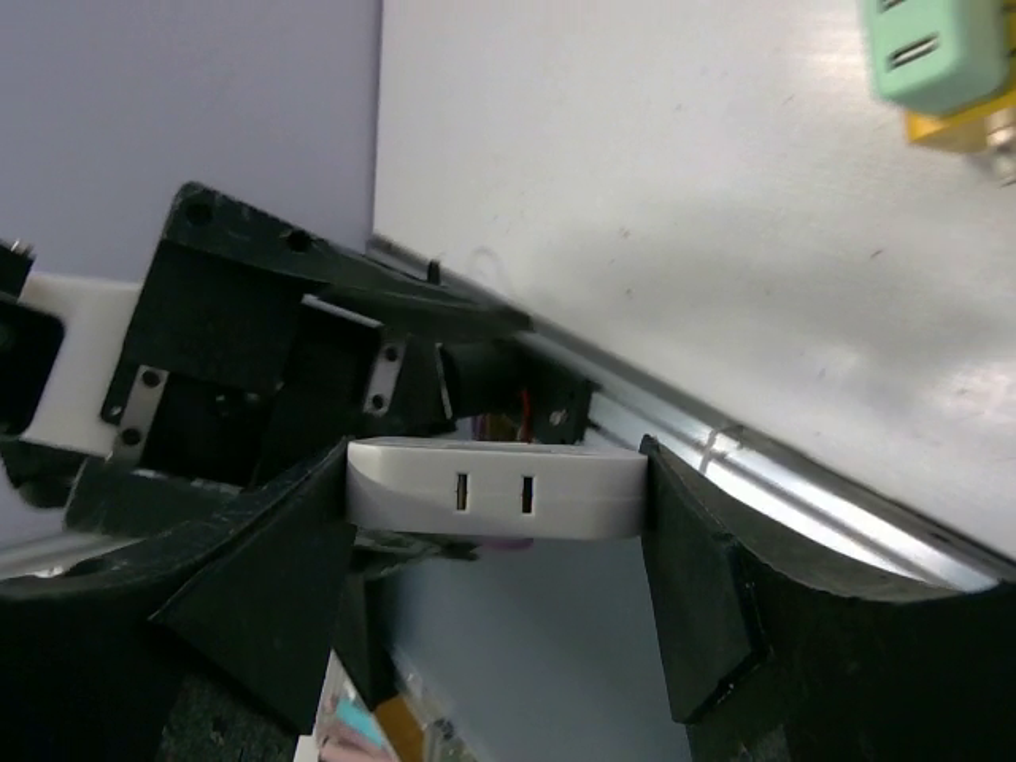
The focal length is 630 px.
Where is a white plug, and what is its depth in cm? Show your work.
Pixel: (407, 484)
Endpoints: (348, 482), (644, 496)
Size in the image = sqrt((644 - 348)^2 + (496 - 482)^2) = 296 px
True size ≈ 6.2 cm
Depth = focal length * true size / size in the image = 630 * 6.2 / 296 = 13.2 cm
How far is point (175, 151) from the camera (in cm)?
59.0
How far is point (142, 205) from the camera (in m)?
0.590
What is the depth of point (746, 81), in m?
0.337
